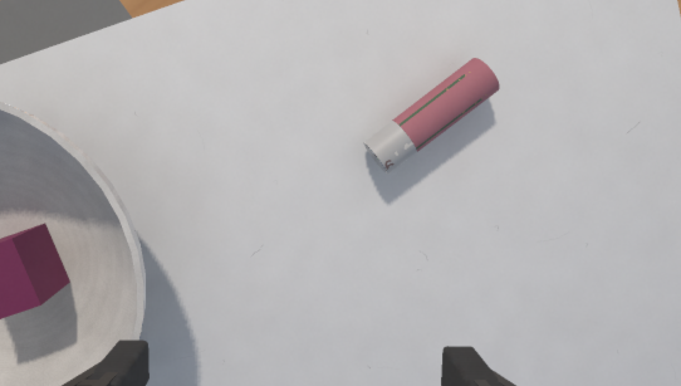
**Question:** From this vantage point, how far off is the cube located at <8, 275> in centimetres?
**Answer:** 22.7 cm.

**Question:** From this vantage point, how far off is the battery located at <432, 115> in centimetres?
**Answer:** 25.8 cm.

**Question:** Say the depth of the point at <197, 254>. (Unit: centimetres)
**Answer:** 27.6 cm.

